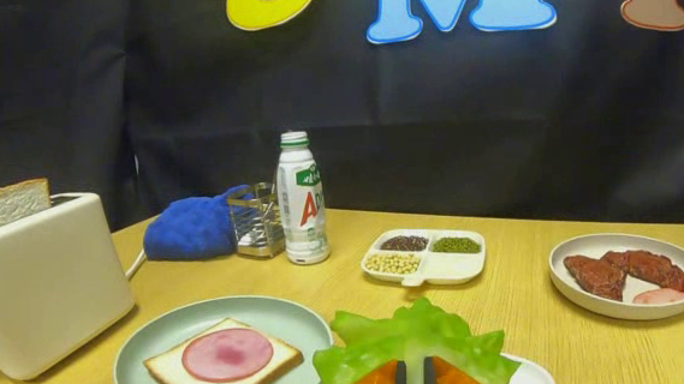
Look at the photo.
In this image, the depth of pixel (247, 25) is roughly eighty-six centimetres.
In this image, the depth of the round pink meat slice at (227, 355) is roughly thirty-one centimetres.
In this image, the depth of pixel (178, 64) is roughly ninety-nine centimetres.
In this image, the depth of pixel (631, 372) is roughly twenty-three centimetres.
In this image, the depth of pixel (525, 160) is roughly sixty-five centimetres.
